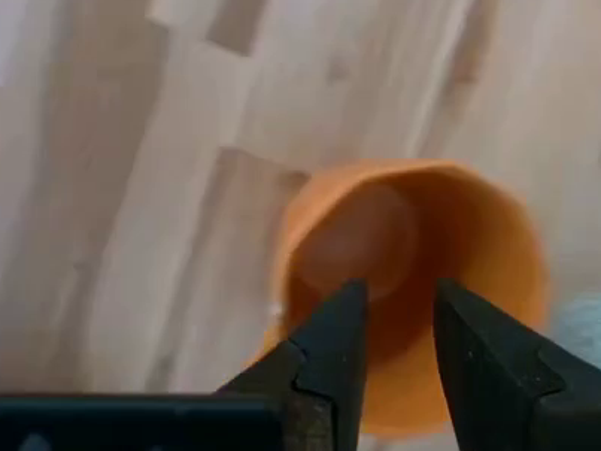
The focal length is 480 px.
If I'm looking through this camera, how far away is point 254,163?
[A] 104 mm
[B] 224 mm
[C] 153 mm
[D] 71 mm
B
Which of the two, point 460,6 or point 148,415, is further from the camera?
[A] point 148,415
[B] point 460,6
B
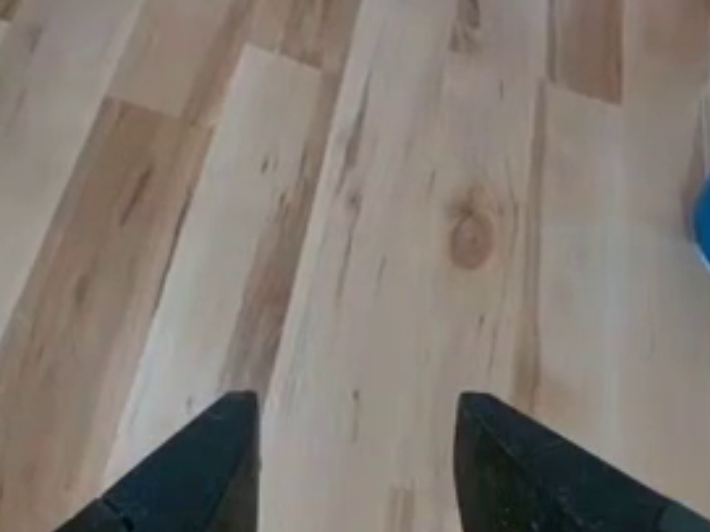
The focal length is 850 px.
If I'm looking through this camera, how far away is point 658,273?
[A] 805 mm
[B] 78 mm
[C] 169 mm
[D] 369 mm
D
Which of the two, point 399,381 or point 619,297, is further from the camera?
[A] point 399,381
[B] point 619,297
B
